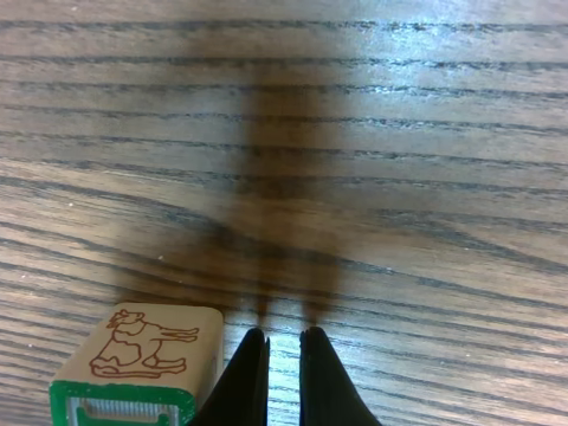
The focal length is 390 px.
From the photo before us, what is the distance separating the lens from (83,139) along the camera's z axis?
91 millimetres

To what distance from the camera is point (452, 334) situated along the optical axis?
0.102m

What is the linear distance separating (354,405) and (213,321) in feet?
0.153

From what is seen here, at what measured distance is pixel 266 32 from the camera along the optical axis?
0.084 metres

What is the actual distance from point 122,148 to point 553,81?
0.324ft

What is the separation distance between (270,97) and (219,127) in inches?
0.53

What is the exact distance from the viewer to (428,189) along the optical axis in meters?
0.091

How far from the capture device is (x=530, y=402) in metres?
0.106

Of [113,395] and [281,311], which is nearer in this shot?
[113,395]

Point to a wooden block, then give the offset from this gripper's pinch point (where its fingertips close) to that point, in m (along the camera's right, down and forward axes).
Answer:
[142,353], offset (-0.029, -0.003, -0.012)

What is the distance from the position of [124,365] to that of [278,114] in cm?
6.4

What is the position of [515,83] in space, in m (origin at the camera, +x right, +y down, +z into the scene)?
(0.051, -0.029, 0.085)

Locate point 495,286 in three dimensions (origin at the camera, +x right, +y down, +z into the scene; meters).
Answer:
(0.053, 0.019, 0.097)

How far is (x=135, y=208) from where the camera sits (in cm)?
9.5

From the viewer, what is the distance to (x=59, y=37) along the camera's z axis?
0.279ft

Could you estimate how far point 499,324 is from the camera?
100 millimetres
